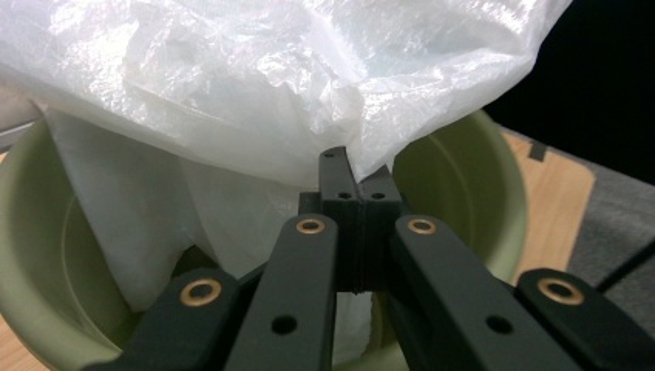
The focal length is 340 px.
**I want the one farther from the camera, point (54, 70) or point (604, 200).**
Point (604, 200)

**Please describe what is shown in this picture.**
A dark robotic gripper is pinching a translucent white plastic bag above a green container that stands on a wooden surface.

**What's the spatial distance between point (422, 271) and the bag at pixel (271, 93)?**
0.072m

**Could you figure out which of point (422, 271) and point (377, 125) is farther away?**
Point (377, 125)

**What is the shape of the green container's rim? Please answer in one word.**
Round

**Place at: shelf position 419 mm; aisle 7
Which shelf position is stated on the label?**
419 mm

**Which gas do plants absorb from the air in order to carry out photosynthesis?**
Carbon dioxide

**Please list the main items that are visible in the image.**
Plastic bag, green container, gripper, wooden surface

